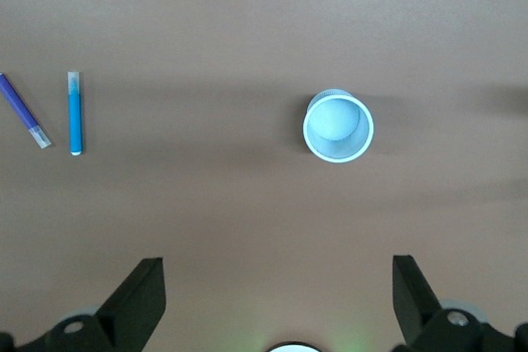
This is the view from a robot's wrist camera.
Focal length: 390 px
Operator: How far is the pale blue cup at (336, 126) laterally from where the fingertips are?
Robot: Right by 6.4 cm.
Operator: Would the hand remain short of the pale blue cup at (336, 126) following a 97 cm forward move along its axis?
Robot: Nope.
